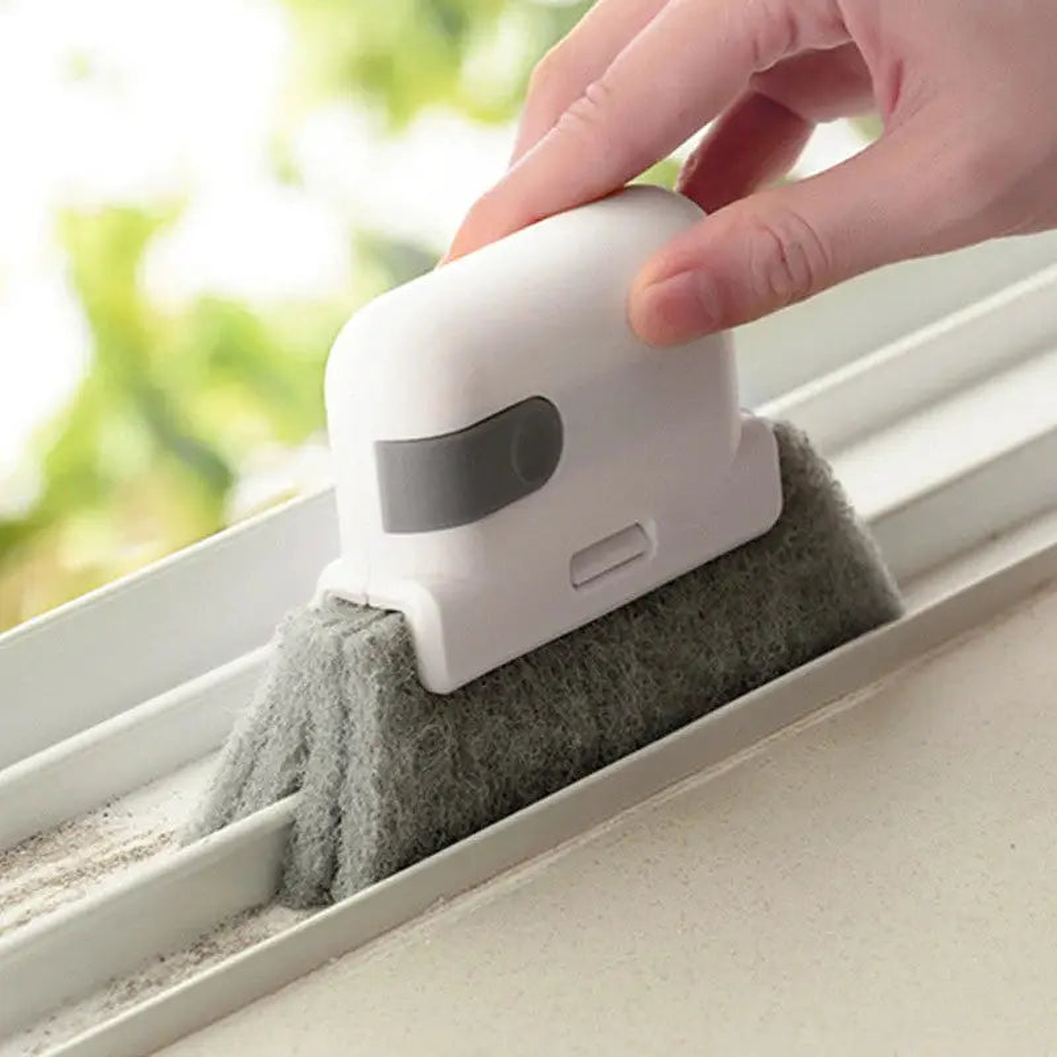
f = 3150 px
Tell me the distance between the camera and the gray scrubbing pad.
17.0 in
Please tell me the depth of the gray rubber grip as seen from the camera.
16.5 in
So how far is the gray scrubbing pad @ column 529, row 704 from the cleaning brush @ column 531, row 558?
0.8 in
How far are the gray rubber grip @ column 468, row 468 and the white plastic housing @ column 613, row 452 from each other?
1.0 in
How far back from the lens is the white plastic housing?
17.1 in
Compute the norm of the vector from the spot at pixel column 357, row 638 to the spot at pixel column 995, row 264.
7.2 in
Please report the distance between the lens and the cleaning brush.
16.9 in
